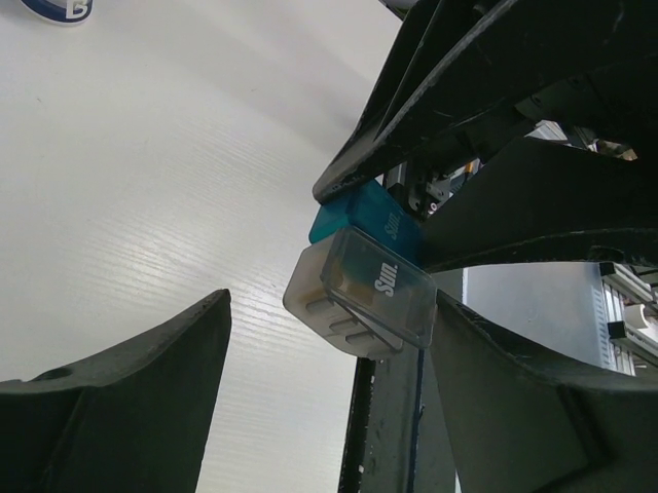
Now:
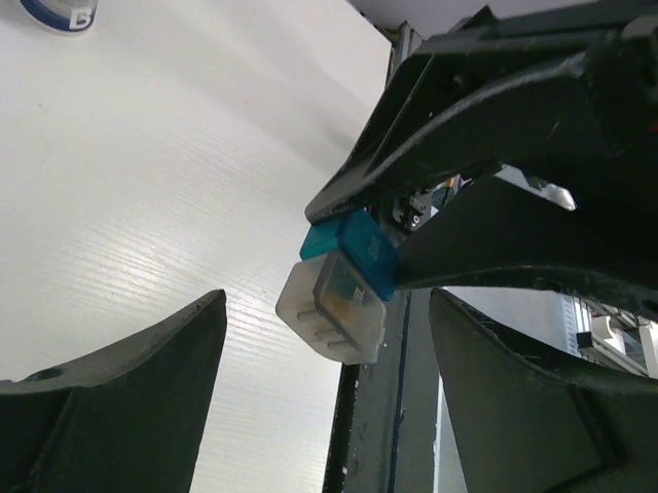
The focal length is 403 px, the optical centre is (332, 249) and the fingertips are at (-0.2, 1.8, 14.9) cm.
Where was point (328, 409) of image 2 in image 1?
[342, 405]
